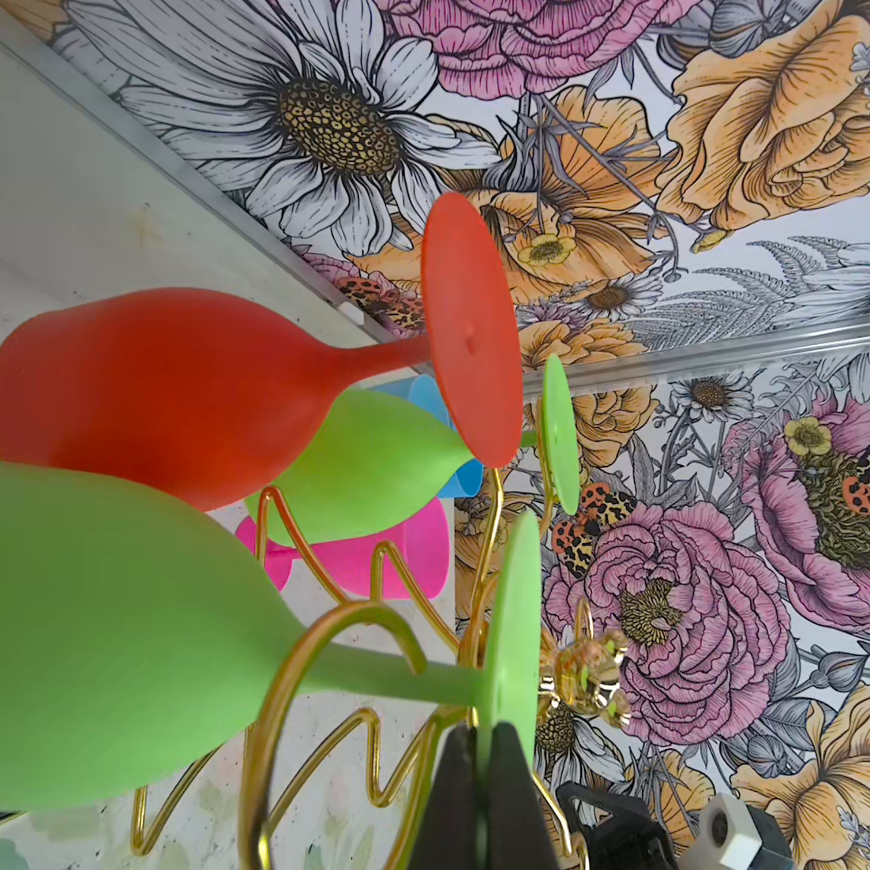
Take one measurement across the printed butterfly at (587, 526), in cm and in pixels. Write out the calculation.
Physical size ~ 14.1 cm
Edge pixels: (561, 561), (614, 491)
Size in pixels = sqrt((614 - 561)**2 + (561 - 491)**2) = 88 px
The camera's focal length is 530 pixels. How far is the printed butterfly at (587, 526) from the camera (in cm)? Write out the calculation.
Distance = focal length * physical size / size in pixels = 530 * 14.1 / 88 = 84.9 cm
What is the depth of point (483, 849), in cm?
7.0
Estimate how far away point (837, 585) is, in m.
0.753
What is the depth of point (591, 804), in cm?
41.3
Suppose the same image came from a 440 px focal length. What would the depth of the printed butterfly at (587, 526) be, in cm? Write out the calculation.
Distance = focal length * physical size / size in pixels = 440 * 14.1 / 88 = 70.5 cm
